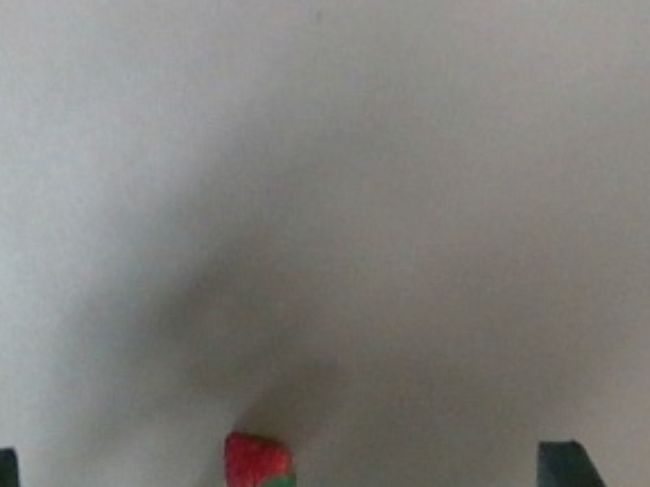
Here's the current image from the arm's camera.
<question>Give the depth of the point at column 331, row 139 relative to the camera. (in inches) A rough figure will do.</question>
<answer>It's roughly 14 in from the lens.</answer>
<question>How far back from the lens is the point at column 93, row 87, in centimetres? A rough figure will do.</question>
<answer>36 cm or so.</answer>
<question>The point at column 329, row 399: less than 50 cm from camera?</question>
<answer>Yes.</answer>
